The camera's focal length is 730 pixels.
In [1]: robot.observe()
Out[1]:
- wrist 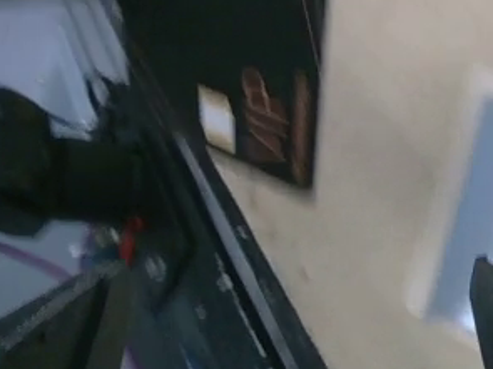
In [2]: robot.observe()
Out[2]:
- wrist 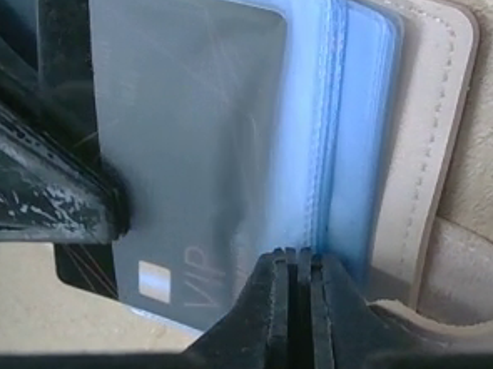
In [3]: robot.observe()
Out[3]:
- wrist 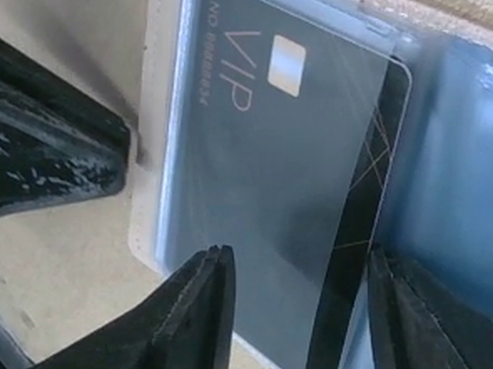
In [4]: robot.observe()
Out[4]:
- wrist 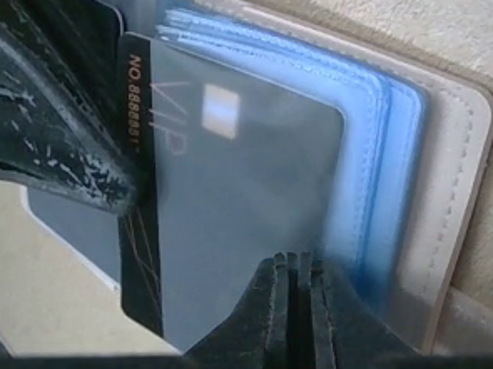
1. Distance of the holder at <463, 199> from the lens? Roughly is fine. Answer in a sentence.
The depth is 13 cm.
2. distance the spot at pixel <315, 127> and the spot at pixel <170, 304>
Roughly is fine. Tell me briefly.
Close to 8 cm.
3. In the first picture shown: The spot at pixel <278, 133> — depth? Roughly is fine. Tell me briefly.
18 cm or so.
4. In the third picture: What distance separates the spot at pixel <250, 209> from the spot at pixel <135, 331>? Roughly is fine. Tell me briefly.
About 7 cm apart.
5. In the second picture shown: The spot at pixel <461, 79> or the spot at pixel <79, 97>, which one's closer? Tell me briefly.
The spot at pixel <461, 79>, I think.
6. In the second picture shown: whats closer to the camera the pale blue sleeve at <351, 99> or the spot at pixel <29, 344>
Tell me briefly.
Looks like the pale blue sleeve at <351, 99>.
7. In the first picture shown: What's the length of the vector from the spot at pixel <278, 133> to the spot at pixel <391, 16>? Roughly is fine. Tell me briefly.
Approximately 20 cm.
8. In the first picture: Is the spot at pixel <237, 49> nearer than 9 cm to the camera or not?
nope
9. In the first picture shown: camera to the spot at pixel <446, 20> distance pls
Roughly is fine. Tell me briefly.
About 32 cm from the camera.
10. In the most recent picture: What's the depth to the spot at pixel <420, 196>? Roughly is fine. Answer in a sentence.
It's roughly 14 cm from the lens.
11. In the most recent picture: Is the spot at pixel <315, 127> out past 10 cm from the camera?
yep
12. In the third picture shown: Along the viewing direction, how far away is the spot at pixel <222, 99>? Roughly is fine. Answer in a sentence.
The spot at pixel <222, 99> sits about 16 cm away.
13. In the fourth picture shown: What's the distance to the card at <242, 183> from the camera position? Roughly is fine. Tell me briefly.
About 16 cm from the camera.
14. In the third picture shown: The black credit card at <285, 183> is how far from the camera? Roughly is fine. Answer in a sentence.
I'd say 16 cm.
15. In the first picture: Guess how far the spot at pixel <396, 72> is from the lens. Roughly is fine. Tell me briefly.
34 cm.
